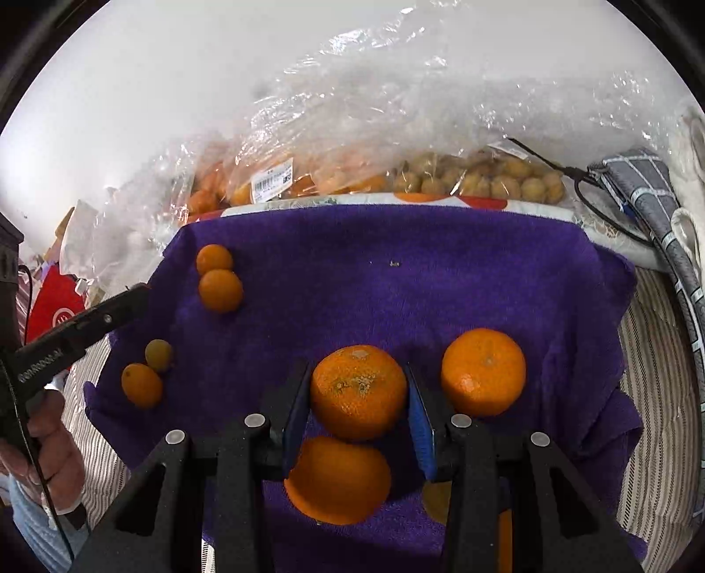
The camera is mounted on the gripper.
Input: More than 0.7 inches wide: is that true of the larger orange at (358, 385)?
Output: yep
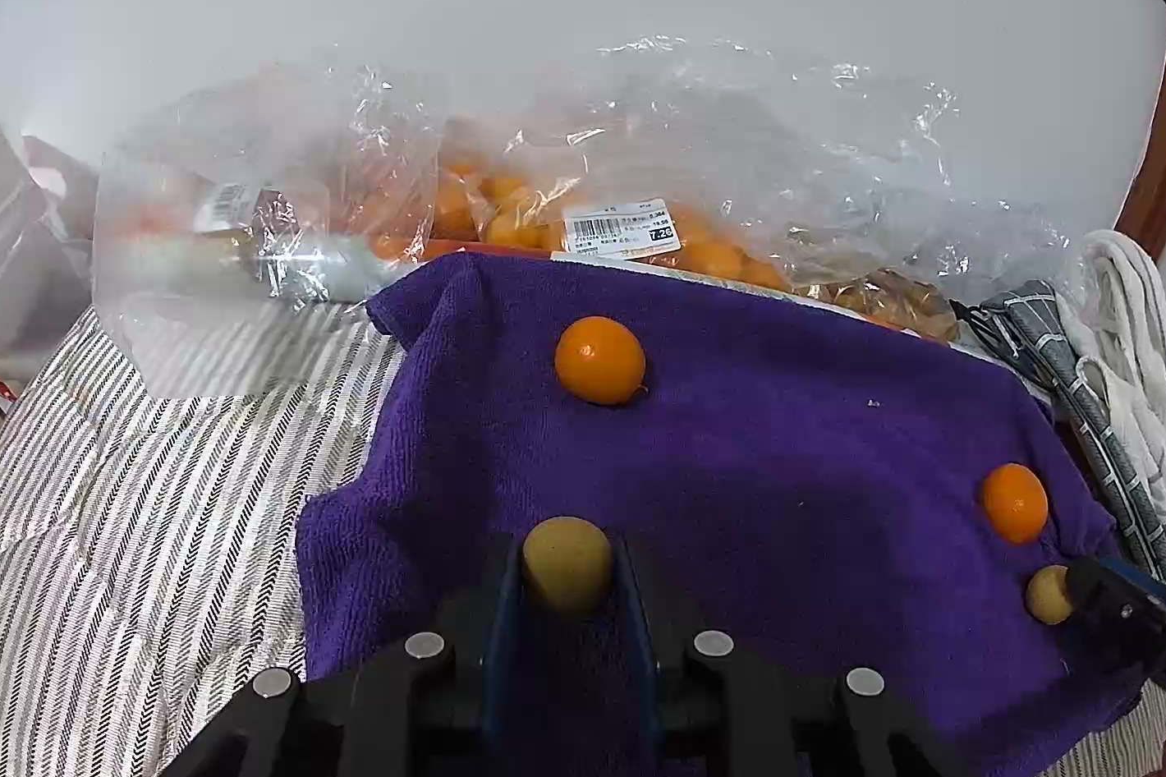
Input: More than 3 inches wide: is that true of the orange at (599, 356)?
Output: nope
